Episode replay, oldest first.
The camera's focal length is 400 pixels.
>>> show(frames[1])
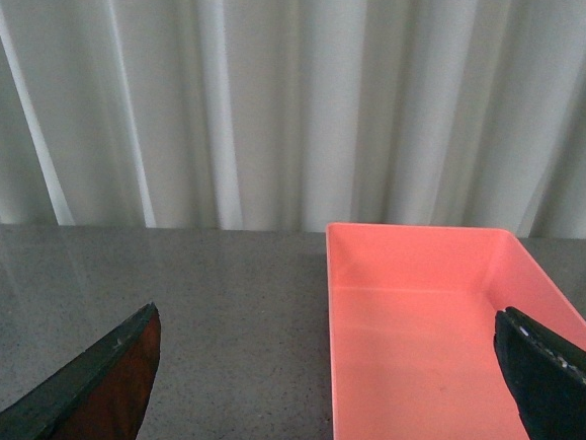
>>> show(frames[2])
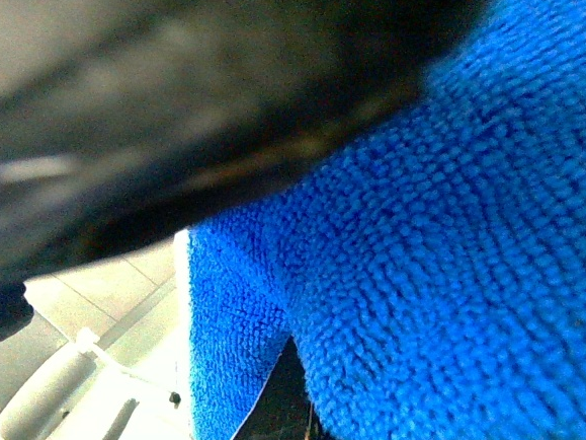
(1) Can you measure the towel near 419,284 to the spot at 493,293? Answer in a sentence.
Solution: It's about 1.0 cm.
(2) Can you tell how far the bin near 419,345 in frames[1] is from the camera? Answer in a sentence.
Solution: The depth is 49.0 cm.
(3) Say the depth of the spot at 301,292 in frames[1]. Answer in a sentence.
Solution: I'd say 58.6 cm.
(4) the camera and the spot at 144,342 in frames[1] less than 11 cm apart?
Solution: yes
